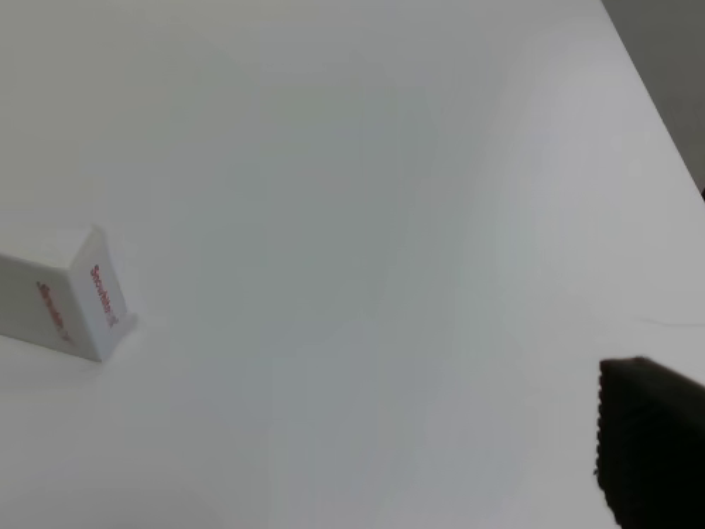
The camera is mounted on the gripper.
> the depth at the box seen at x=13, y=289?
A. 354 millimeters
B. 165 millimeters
A. 354 millimeters
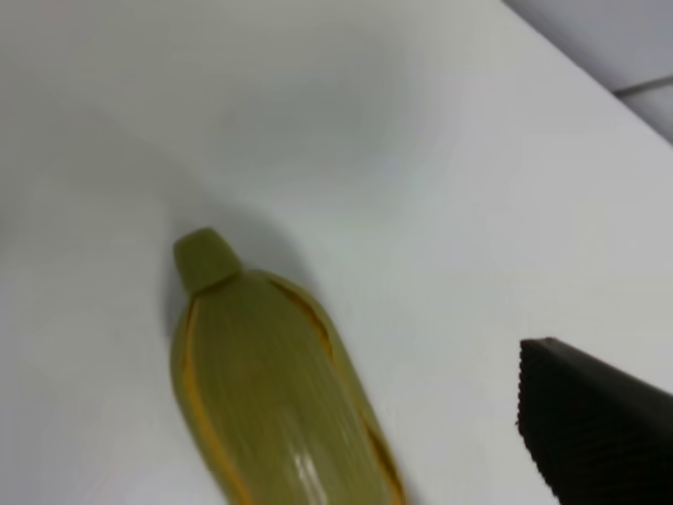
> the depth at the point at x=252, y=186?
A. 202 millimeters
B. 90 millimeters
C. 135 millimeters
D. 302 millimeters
A. 202 millimeters
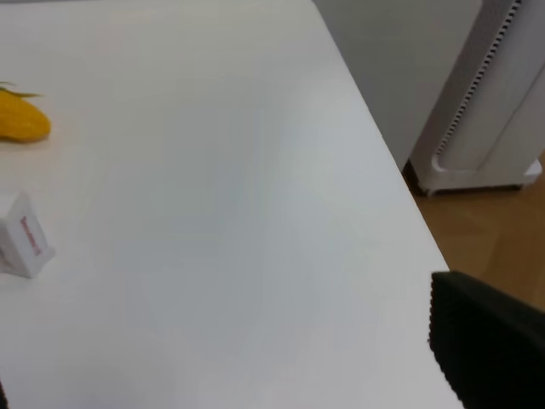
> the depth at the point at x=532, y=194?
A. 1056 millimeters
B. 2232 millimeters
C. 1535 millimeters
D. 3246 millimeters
C. 1535 millimeters
